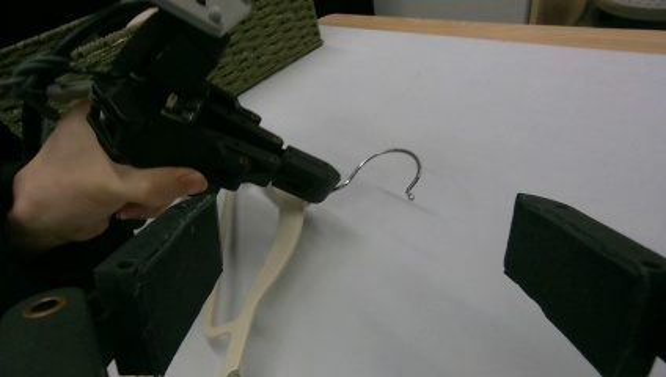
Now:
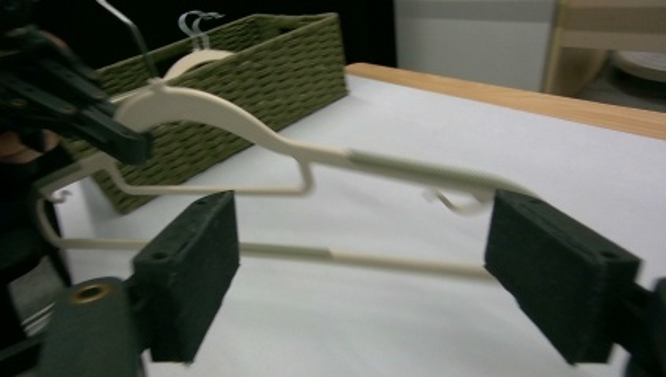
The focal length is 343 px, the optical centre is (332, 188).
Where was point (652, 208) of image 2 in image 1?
[664, 125]
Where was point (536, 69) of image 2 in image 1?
[518, 15]
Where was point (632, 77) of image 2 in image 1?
[615, 17]
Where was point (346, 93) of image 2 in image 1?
[320, 43]
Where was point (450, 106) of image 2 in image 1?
[433, 44]
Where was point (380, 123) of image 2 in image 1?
[359, 69]
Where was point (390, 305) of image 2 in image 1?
[383, 256]
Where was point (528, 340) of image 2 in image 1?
hidden
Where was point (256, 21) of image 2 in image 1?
out of view
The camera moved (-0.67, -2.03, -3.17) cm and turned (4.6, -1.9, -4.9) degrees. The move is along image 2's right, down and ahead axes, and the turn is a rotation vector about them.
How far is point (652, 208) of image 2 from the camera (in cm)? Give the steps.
In image 1: (664, 125)
Lens distortion: small
With the camera's turn undone = (664, 125) rotated by (-4.6, 1.9, 4.9) degrees = (687, 181)
Disparity in x = 687 − 652 = 35 px
Pixels from centre = 687 − 332 = 355 px
Depth = (focal length × move right − pixels from centre × move ahead) ÷ disparity = (343 × (-0.67) − 355 × (-3.17)) ÷ 35 = (-229.81 − (-1125.35)) ÷ 35 = 895.54 ÷ 35 = 25.6 cm
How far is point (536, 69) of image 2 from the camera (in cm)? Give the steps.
In image 1: (518, 15)
Lens distortion: small
With the camera's turn undone = (518, 15) rotated by (-4.6, 1.9, 4.9) degrees = (539, 62)
Disparity in y = 62 − 69 = -7 px, too small to triangulate
Depth by eye ≈ 133.7 cm
